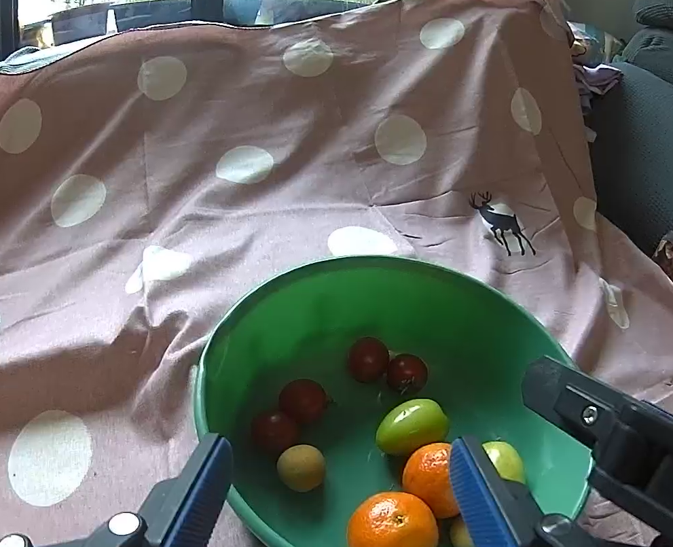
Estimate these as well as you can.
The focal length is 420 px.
How much more depth does the pink cloth at (106, 314) have than pixel (134, 459) in cm?
6.5 cm more distance.
If I'm looking through this camera, how far away is the green bowl at (276, 327) in cm?
About 25.0 cm.
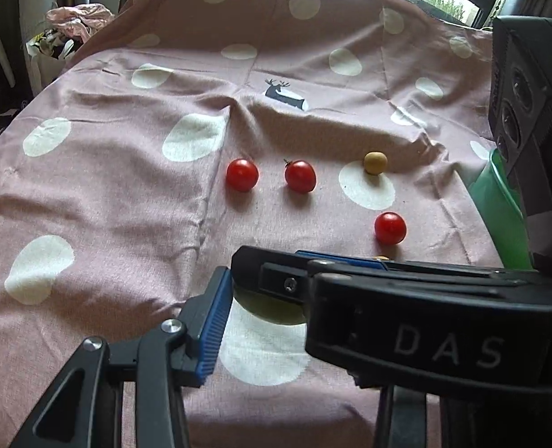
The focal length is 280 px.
How much more depth does pixel (59, 124) have than the green fruit at (270, 311) in cm?
13.2 cm more distance.
If I'm looking through this camera, how far away is the green container at (501, 222) in cm?
About 20.6 cm.
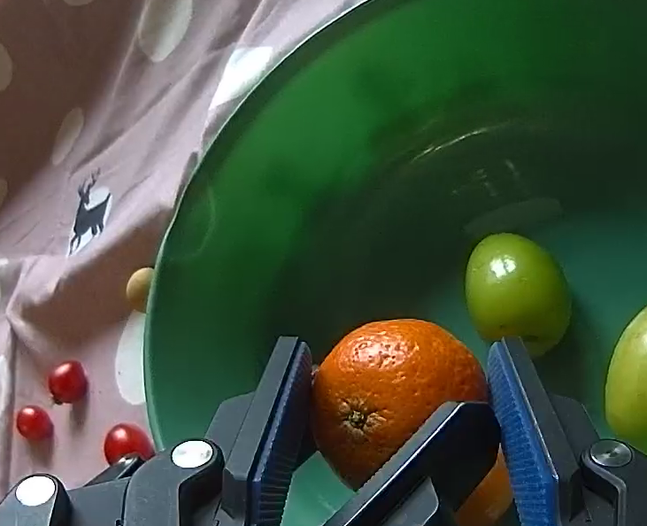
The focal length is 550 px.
How much more depth does pixel (28, 169) have than pixel (411, 67) in cm?
40.2 cm more distance.
If I'm looking through this camera, how far away is pixel (171, 200) in cm?
About 30.3 cm.
